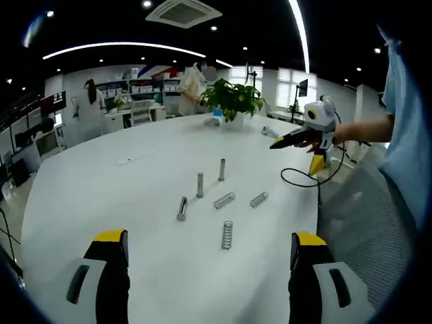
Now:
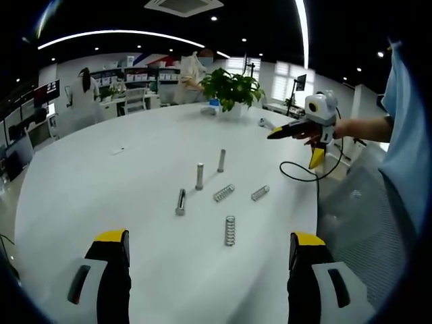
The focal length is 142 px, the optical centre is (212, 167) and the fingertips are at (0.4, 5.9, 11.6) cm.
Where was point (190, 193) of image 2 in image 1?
[191, 200]
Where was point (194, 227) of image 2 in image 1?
[194, 232]
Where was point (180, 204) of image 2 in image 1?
[181, 210]
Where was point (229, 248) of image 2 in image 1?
[226, 251]
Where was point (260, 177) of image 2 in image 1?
[260, 184]
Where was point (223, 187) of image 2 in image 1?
[223, 195]
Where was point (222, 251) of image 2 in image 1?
[219, 254]
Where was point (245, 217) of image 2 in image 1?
[243, 223]
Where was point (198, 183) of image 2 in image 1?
[199, 192]
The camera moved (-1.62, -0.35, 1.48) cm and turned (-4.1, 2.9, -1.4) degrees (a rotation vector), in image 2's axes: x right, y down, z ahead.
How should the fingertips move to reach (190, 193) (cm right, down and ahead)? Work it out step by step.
In image 1: (191, 200)
Lens distortion: small
Corrected for the turn = (191, 200) rotated by (4.1, -2.9, 1.4) degrees = (183, 189)
Parallax in x = 183 - 190 = -7 px, too small to triangulate
Estimated depth ≈ 28.1 cm
Right of the camera = (x - centre x) * depth / focal length = (190 - 212) * 28.1 / 142 = -4.4 cm
Down from the camera = (y - centre y) * depth / focal length = (193 - 167) * 28.1 / 142 = 5.1 cm
Offset = (right, down, depth) - fingertips = (-4.4, 5.1, 28.1) - (0.4, 5.9, 11.6) = (-4.8, -0.8, 16.5) cm
Between the fingers? no
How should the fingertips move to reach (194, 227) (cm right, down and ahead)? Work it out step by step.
In image 1: (194, 232)
Lens distortion: small
Corrected for the turn = (194, 232) rotated by (4.1, -2.9, 1.4) degrees = (186, 220)
Parallax in x = 186 - 194 = -8 px, too small to triangulate
Estimated depth ≈ 21.3 cm
Right of the camera ≈ -2.8 cm
Down from the camera ≈ 9.6 cm
Offset = (right, down, depth) - fingertips = (-2.8, 9.6, 21.3) - (0.4, 5.9, 11.6) = (-3.2, 3.7, 9.7) cm
Between the fingers? no
